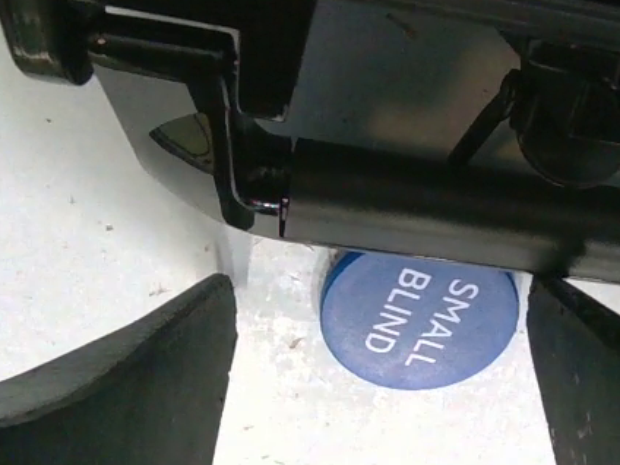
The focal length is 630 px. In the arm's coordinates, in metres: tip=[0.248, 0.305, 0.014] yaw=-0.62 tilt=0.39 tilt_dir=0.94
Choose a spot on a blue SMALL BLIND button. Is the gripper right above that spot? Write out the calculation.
Blue SMALL BLIND button: pixel (417, 315)
Where the gripper would land: (380, 286)
Gap right in the image ~ 0.009 m
Gap up in the image ~ -0.007 m
Image right, in the arm's axes = (cos(yaw), sin(yaw)) = (cos(-0.62), sin(-0.62)) = (0.814, -0.581)
Image up, in the arm's axes = (-sin(yaw), cos(yaw)) = (0.581, 0.814)
Move = gap right * image right + gap up * image up = 0.009 * (0.814, -0.581) + (-0.007) * (0.581, 0.814) = (0.003, -0.011) m
New position = tip + move = (0.248, 0.305) + (0.003, -0.011) = (0.251, 0.294) m
Length of the move = sqrt(0.003**2 + (-0.011)**2) = 0.011 m
Lined up (within 0.02 m)? 0.011 < 0.02, so yes
